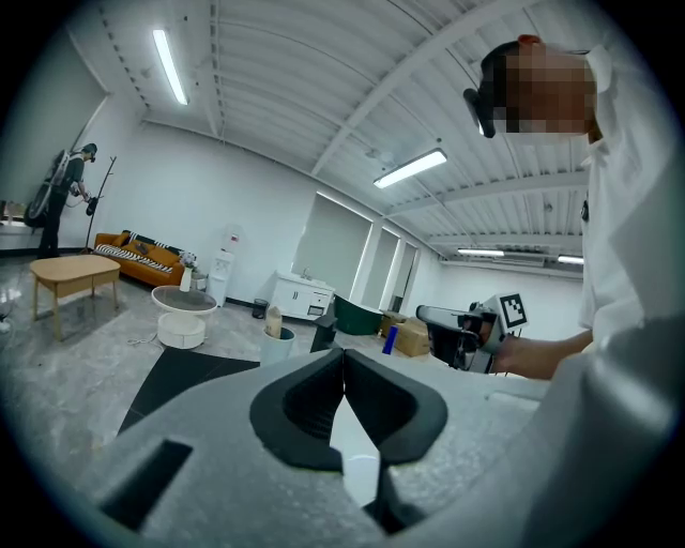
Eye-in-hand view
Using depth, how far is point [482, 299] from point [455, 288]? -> 88.4 cm
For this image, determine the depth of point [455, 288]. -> 442.3 cm
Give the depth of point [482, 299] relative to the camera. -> 368.4 cm
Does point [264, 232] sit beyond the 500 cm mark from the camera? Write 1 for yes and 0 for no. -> 0
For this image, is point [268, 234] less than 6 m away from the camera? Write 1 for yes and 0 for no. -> 1
